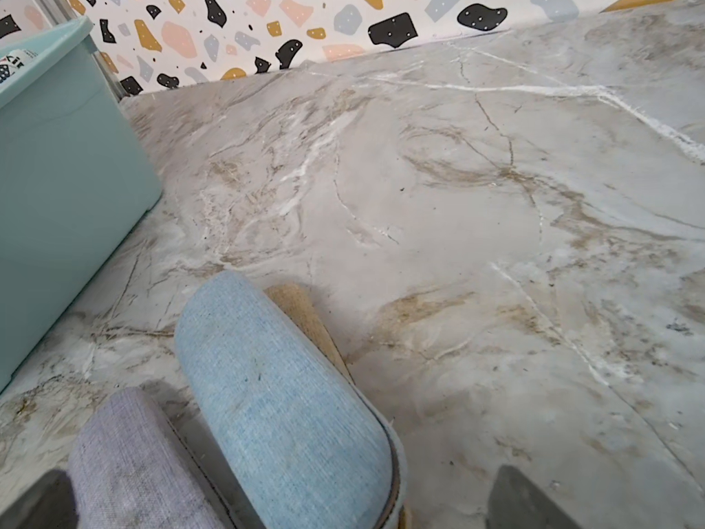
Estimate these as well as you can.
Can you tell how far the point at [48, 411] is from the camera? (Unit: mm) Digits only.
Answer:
327
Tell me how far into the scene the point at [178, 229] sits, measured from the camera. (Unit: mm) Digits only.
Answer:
428
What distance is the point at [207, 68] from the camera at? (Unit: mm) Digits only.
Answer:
674
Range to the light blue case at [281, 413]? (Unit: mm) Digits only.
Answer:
197
